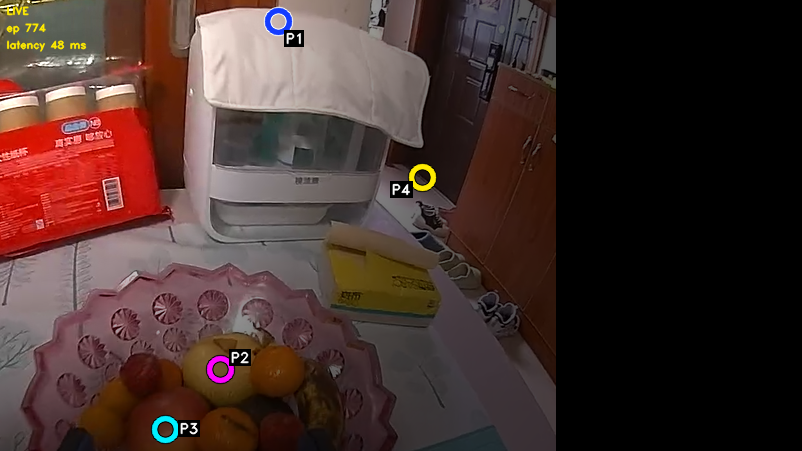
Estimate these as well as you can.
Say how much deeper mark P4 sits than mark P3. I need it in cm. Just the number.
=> 295.4
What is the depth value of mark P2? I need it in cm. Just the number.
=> 30.8
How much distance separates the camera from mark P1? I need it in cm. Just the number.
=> 46.3
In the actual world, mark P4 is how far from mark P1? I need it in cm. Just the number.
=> 296.9
